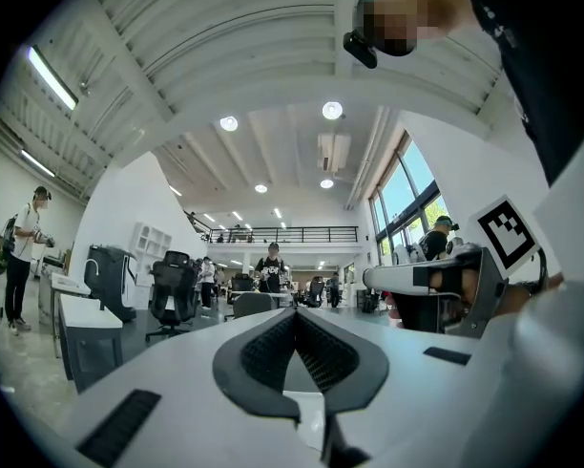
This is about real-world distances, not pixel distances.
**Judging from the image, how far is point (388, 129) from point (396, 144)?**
48.0 cm

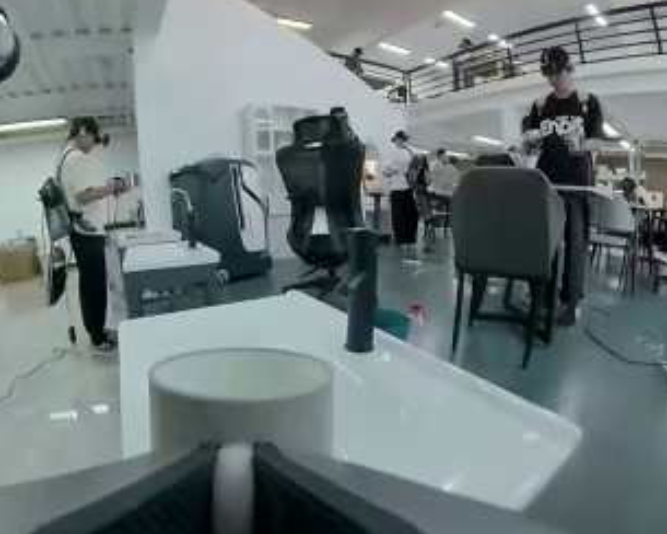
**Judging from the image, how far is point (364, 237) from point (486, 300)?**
199.0 cm

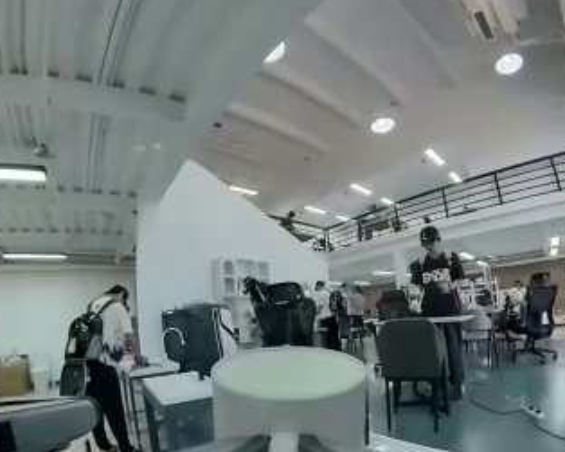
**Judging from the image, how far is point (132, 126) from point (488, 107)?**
625.9 cm

